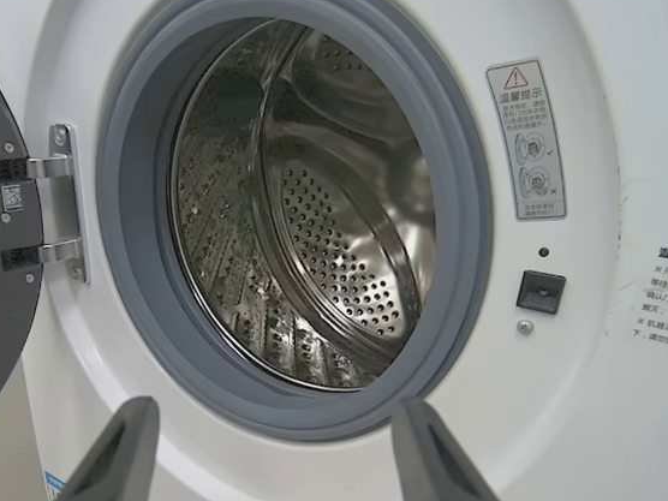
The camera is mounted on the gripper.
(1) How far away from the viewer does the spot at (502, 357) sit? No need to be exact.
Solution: 37 cm
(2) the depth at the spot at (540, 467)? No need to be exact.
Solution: 35 cm
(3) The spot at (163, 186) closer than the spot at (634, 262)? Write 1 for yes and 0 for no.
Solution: 0
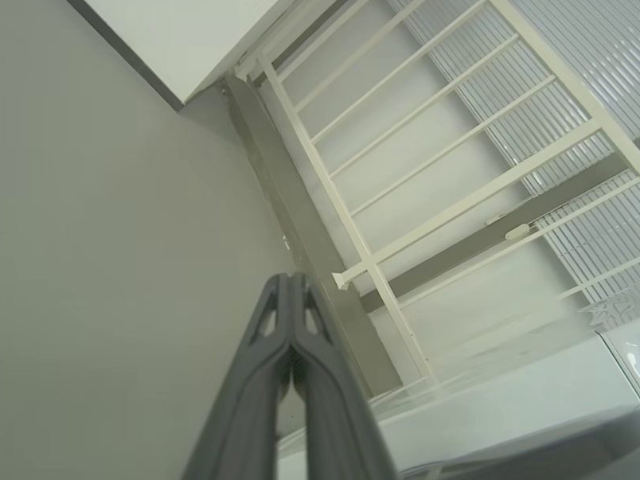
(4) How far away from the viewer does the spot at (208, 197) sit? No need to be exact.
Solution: 109 cm
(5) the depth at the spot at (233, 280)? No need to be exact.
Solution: 101 cm
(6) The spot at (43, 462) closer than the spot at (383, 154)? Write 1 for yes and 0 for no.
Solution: 1
